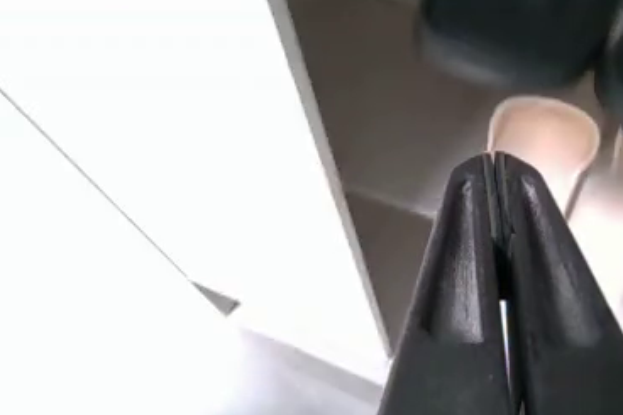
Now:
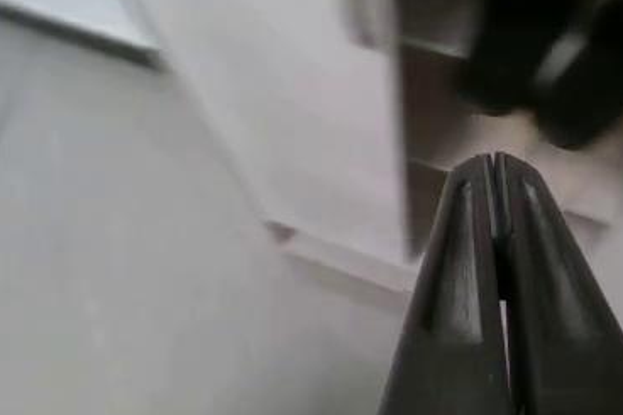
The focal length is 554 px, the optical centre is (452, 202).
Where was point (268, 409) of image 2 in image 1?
out of view
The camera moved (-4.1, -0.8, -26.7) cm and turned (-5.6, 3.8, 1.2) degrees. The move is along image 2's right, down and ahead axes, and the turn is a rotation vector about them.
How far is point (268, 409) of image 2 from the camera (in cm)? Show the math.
In image 1: out of view, so can't triangulate
Estimated depth: about 95.3 cm
